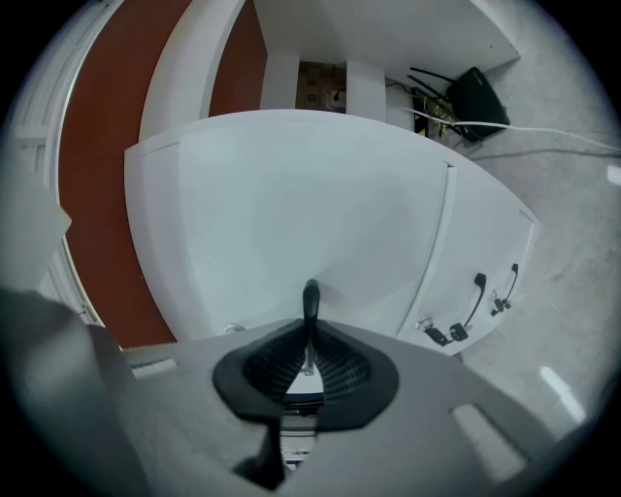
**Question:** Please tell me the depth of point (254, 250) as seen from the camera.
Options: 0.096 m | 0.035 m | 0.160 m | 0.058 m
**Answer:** 0.096 m

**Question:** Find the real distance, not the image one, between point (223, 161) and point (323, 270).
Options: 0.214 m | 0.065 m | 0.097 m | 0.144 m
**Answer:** 0.097 m

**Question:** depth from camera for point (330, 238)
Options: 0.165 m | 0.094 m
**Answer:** 0.094 m

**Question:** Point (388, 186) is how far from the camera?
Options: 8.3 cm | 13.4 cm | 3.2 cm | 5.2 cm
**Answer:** 8.3 cm

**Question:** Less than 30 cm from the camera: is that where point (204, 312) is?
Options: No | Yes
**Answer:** Yes

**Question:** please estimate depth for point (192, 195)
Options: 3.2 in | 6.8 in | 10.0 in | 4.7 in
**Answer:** 3.2 in

